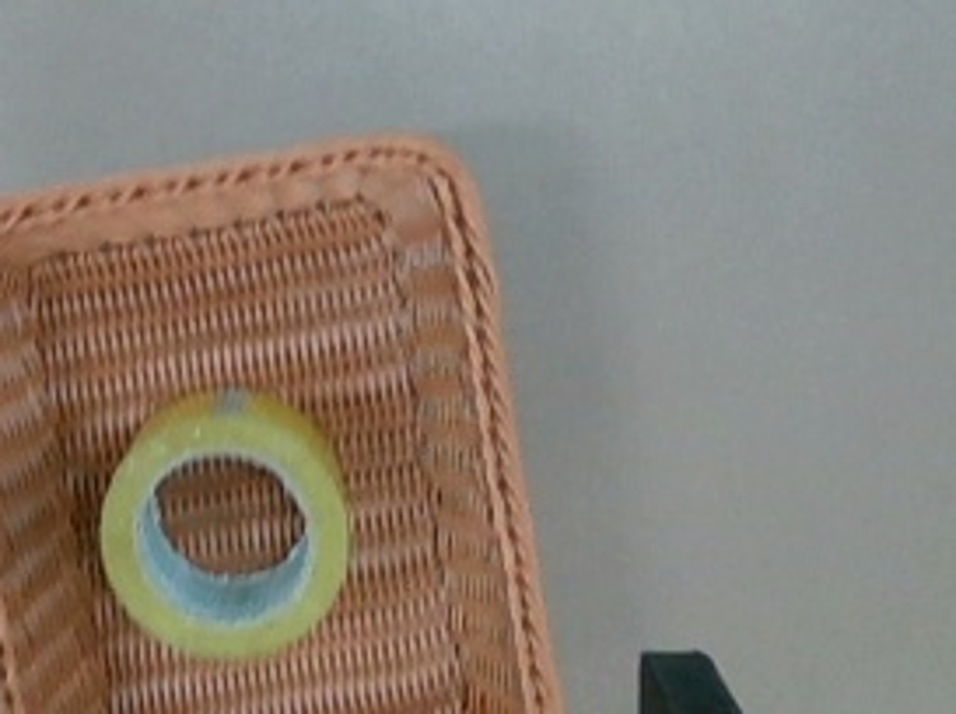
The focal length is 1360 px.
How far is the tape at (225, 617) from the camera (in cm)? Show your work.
Actual span ~ 11.6 cm
Edges: (224, 393), (224, 656)
Apparent span = 656 - 393 = 263 px
Depth = focal length * actual span / apparent span = 1360 * 11.6 / 263 = 60.0 cm
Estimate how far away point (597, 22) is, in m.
0.617
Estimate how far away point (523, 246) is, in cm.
62.8
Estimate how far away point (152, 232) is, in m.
0.621
